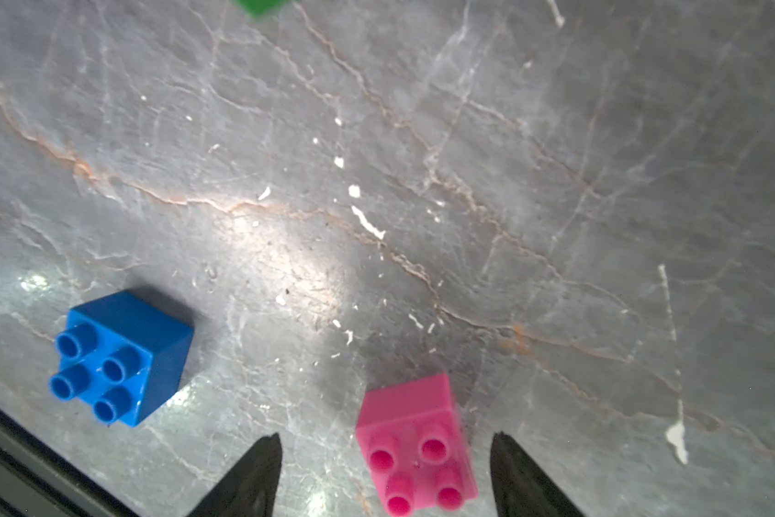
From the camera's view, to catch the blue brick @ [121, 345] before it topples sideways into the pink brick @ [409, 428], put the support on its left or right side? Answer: right
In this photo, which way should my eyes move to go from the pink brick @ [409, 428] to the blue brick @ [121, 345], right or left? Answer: left
